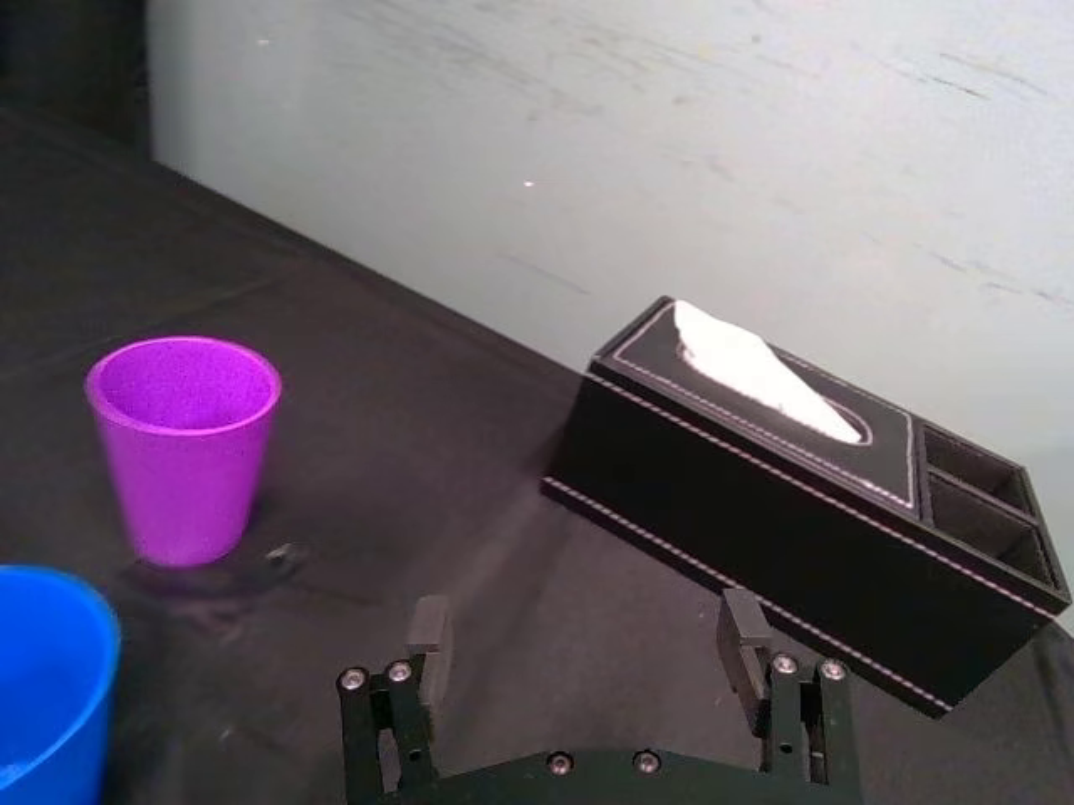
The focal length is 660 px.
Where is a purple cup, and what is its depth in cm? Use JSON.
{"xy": [185, 403], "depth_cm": 28.5}
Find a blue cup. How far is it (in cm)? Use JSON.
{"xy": [57, 628], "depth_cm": 18.1}
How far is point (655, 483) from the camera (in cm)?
34.7
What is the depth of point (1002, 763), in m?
0.320
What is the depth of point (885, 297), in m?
0.620
